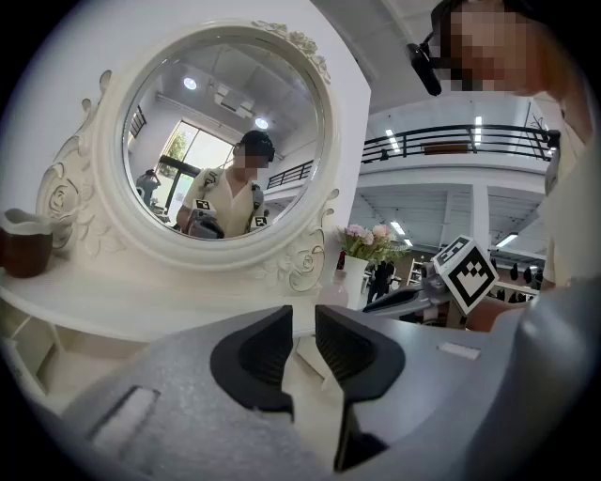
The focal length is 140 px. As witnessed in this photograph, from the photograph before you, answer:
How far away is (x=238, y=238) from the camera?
25.4 cm

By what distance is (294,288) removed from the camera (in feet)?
1.153

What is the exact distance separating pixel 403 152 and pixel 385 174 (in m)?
0.656

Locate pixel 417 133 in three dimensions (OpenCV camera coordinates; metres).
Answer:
(2.234, -2.012, 1.948)

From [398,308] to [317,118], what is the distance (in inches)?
20.29

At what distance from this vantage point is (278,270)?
32.0cm

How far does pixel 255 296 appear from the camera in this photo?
11.38 inches

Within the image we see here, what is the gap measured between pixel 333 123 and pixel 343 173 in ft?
0.543

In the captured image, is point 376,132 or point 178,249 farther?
point 376,132

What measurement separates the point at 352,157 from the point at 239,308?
60.8cm

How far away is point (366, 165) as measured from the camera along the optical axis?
253.1 centimetres

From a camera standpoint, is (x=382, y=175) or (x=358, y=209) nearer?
(x=382, y=175)

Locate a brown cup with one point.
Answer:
(24, 248)

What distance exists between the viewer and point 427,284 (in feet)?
0.532

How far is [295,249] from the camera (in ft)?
1.114

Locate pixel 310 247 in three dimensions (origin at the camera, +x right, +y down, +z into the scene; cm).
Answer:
(2.0, 2.9, 37.5)

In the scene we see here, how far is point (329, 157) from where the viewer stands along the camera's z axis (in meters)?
0.359

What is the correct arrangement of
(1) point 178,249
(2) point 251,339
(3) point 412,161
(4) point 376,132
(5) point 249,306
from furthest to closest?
(4) point 376,132, (3) point 412,161, (5) point 249,306, (1) point 178,249, (2) point 251,339
